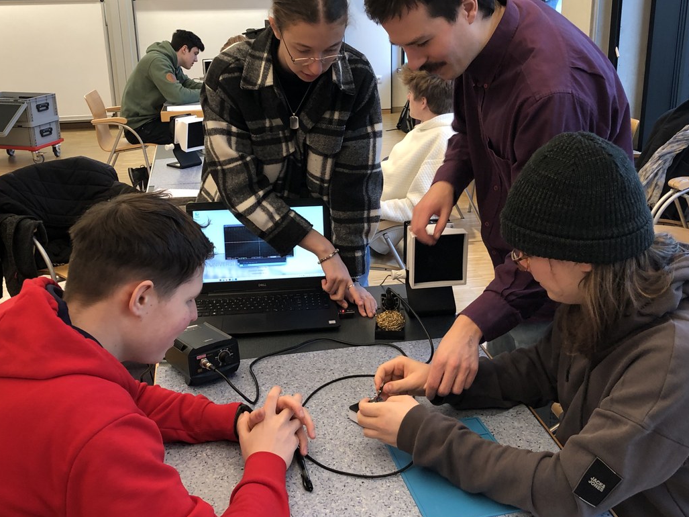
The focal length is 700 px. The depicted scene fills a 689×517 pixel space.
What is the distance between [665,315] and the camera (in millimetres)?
1001

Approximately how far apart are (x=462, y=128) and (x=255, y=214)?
0.52 metres

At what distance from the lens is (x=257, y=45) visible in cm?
163

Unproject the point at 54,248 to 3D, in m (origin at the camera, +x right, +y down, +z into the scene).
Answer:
(-1.17, -0.04, 2.85)

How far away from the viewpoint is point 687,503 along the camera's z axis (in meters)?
1.04

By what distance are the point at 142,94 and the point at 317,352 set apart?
14.5 ft

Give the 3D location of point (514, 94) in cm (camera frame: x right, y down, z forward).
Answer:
(31, -30, 128)

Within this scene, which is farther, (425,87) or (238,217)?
(425,87)

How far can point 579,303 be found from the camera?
3.45 ft

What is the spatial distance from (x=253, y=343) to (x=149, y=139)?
4.30m

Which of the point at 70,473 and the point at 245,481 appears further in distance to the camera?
the point at 245,481

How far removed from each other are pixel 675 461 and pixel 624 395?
11 centimetres

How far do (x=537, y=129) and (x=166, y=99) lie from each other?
4.42 metres

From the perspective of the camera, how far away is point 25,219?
8.50 feet

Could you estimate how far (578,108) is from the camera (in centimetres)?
121

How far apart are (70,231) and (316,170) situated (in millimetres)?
835

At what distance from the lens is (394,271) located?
9.02ft

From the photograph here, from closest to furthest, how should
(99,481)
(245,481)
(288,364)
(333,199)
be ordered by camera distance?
1. (99,481)
2. (245,481)
3. (288,364)
4. (333,199)

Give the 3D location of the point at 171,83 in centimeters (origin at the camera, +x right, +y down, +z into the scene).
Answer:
(-128, -129, 514)

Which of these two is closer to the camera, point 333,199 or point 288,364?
point 288,364

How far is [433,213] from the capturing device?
154 cm

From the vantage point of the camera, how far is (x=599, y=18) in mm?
4058

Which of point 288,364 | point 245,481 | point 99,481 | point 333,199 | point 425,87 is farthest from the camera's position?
point 425,87
